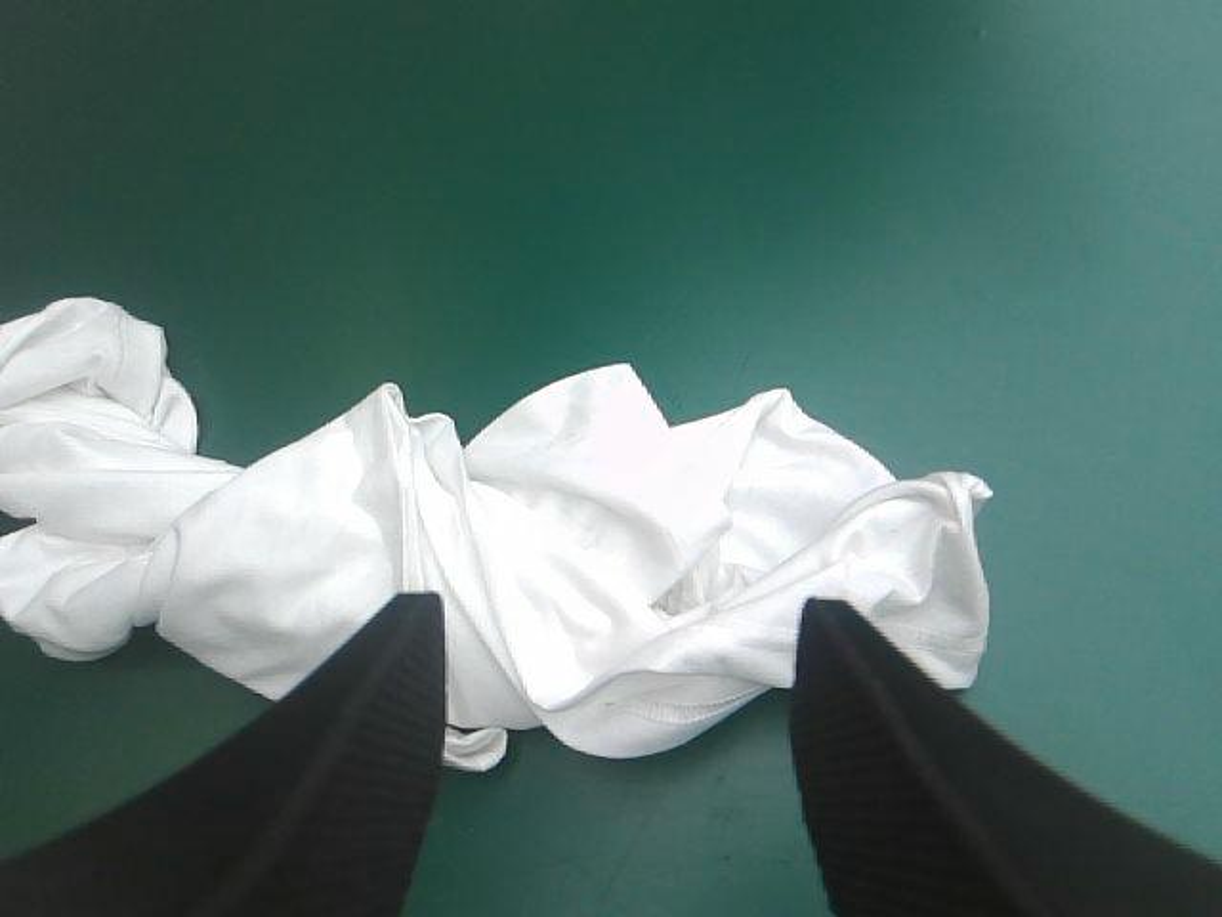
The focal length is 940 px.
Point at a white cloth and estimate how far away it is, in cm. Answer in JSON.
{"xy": [625, 562], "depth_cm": 33.6}
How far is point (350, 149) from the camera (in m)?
0.512
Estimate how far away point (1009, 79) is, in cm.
45.4
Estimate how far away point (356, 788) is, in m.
0.086
